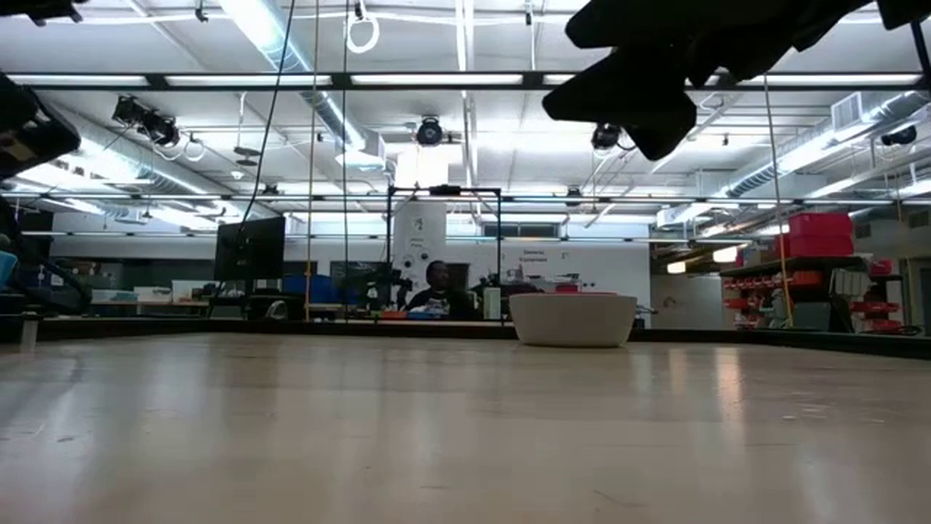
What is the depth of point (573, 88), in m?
0.221
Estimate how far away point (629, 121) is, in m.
0.230
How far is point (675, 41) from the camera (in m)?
0.234
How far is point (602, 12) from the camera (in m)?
0.173
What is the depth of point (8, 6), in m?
0.232
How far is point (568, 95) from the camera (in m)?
0.219
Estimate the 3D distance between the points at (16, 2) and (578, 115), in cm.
27.8
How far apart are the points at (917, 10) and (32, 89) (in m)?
0.463
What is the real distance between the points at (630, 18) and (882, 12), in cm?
19.3
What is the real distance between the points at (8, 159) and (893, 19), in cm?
49.7
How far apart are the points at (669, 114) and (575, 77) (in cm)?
5.0
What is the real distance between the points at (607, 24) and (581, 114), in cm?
5.1
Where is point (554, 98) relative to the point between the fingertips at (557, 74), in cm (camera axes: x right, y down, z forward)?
0.3, 0.2, 2.1
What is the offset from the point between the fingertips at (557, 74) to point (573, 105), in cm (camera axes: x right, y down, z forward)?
1.1, 0.6, 2.1
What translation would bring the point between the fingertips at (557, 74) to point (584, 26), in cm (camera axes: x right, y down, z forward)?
0.5, -0.8, -2.4
